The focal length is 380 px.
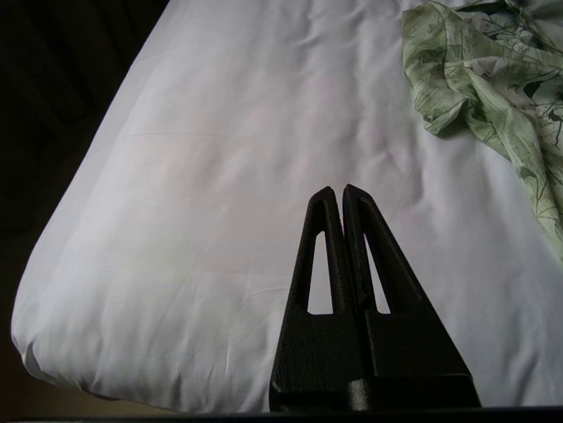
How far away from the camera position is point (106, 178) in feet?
1.137

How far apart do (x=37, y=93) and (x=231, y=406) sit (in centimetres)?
126.5

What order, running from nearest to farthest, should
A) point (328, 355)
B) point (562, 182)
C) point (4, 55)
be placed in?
point (328, 355), point (562, 182), point (4, 55)

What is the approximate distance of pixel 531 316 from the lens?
0.895 feet

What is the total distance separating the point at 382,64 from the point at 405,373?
18.24 inches

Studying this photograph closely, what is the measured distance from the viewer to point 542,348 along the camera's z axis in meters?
0.260

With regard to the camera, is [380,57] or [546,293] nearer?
[546,293]

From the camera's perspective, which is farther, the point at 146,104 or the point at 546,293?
the point at 146,104

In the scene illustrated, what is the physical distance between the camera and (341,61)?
18.54 inches

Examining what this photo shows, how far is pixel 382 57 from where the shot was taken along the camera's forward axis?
1.562 ft

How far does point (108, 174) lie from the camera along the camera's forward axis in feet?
1.146

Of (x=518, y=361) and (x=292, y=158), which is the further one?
(x=292, y=158)

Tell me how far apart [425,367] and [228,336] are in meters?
0.212

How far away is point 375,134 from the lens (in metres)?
0.385

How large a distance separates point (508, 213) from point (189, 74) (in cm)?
36.2

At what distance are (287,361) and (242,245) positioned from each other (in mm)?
233

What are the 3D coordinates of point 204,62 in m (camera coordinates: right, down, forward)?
(-0.090, -0.176, 0.455)

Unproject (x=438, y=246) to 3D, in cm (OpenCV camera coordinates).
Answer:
(12.9, 2.8, 30.2)

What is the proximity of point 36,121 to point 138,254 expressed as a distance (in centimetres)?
118.3

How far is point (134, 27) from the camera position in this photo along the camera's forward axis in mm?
1611

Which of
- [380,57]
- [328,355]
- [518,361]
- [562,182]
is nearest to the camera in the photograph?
[328,355]

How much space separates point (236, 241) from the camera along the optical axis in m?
0.306

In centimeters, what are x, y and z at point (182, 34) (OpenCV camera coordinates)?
(-12.6, -22.5, 49.2)
